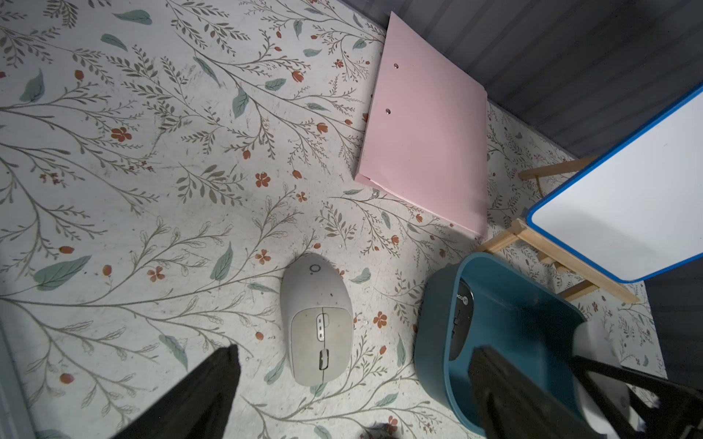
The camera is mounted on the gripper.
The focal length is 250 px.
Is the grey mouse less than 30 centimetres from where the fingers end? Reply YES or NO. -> YES.
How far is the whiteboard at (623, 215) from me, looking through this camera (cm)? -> 28.2
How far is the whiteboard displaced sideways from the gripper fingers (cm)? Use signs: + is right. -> 31.4
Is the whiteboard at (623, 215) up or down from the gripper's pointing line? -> down
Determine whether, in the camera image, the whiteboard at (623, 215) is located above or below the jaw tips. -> Above.
